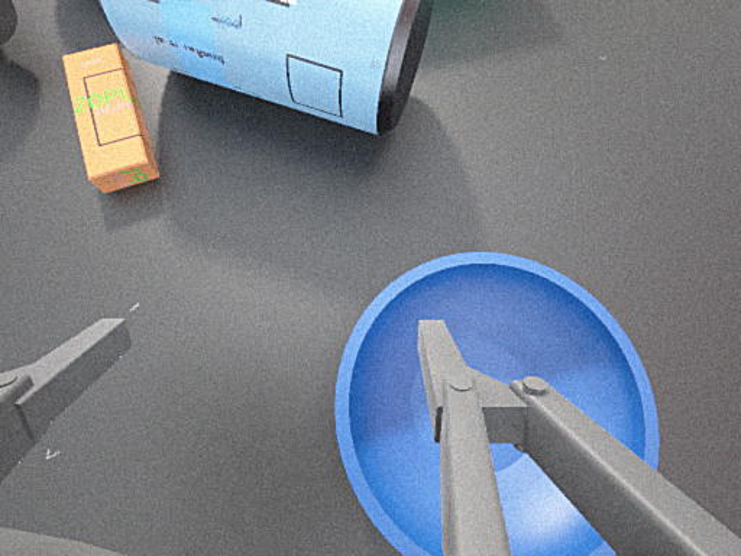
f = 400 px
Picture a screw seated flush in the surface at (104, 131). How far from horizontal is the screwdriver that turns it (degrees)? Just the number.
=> 90
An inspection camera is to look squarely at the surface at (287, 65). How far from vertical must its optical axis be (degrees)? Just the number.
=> 74
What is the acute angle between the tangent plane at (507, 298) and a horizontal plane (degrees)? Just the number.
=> 43
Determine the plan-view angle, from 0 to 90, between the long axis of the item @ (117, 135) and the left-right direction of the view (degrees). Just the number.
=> 68
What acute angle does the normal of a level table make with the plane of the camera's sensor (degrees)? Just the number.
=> 72
